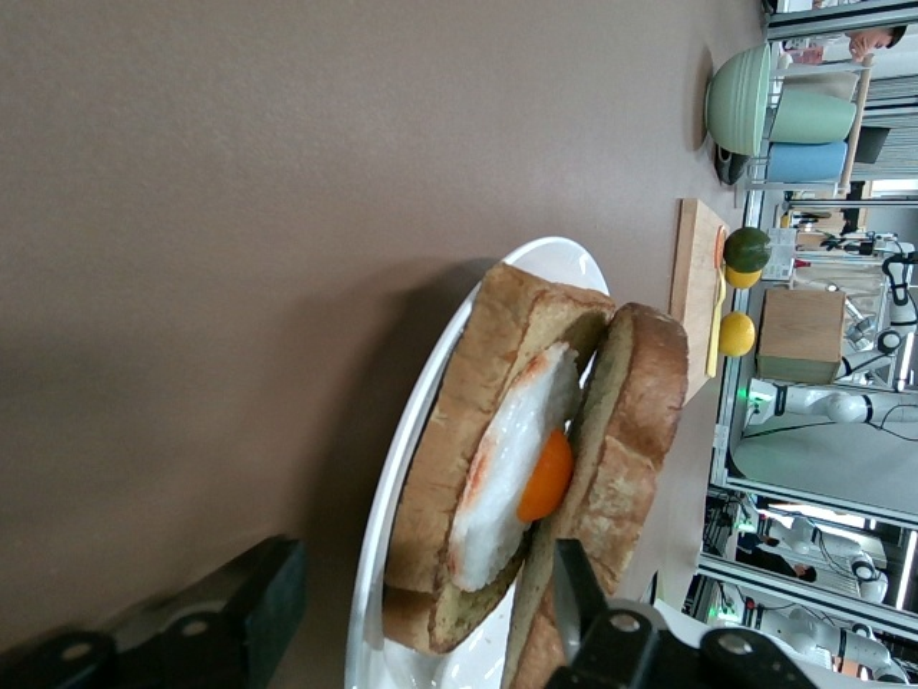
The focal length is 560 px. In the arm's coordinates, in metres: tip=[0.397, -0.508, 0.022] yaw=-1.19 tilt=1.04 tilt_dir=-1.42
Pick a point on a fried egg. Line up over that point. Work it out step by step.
Fried egg: pixel (527, 460)
Where the gripper would land: (428, 560)
Offset right in the picture ~ 0.032 m
Offset up in the picture ~ 0.023 m
Picture right, in the arm's axes = (cos(yaw), sin(yaw)) = (cos(-1.19), sin(-1.19)) = (0.372, -0.928)
Picture up, in the arm's axes = (-sin(yaw), cos(yaw)) = (0.928, 0.372)
Move = offset right * picture right + offset up * picture up = 0.032 * (0.372, -0.928) + 0.023 * (0.928, 0.372) = (0.033, -0.021) m
New position = tip + move = (0.397, -0.508) + (0.033, -0.021) = (0.430, -0.529) m
Length of the move = sqrt(0.033**2 + (-0.021)**2) = 0.039 m
Already lined up (within 0.02 m)? 0.039 >= 0.02, so no
